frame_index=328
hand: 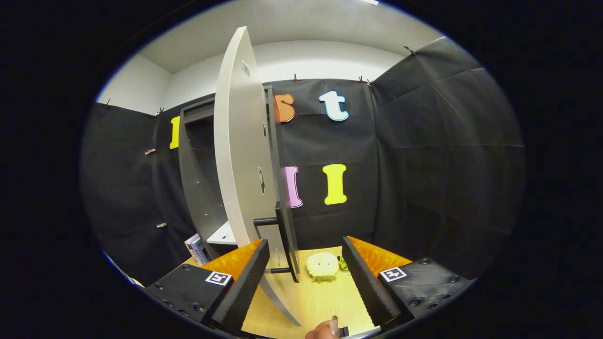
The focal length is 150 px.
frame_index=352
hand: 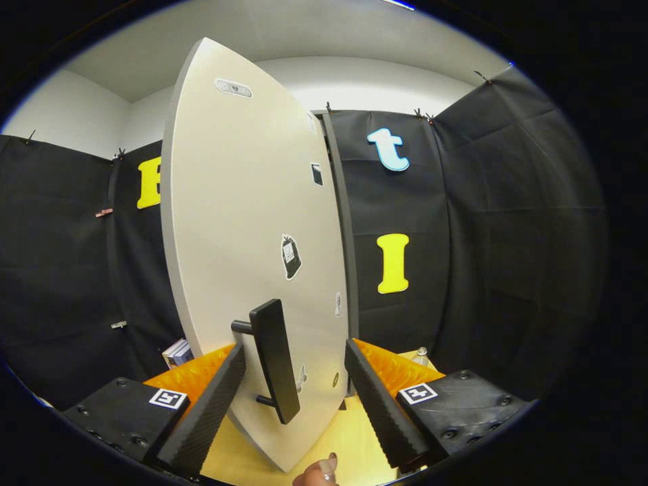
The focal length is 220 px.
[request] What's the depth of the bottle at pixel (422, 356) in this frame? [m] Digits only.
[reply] 0.556
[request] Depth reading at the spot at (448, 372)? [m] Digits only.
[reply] 0.897
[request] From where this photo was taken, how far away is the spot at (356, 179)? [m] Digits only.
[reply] 0.991
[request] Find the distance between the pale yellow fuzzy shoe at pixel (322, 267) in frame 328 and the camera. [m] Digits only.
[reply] 0.587
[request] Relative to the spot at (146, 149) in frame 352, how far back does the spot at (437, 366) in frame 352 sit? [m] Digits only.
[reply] 0.204
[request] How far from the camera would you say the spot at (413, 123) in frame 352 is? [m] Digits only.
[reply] 1.000
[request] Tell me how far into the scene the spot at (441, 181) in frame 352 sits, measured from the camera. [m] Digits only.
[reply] 1.007
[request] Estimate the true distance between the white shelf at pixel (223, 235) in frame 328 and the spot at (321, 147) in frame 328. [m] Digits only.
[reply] 0.836
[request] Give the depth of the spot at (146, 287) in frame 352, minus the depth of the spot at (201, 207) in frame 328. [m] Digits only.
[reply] 0.262
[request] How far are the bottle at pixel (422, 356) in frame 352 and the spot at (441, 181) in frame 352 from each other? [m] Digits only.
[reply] 0.936
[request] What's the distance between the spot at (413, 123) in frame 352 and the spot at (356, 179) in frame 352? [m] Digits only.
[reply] 0.570
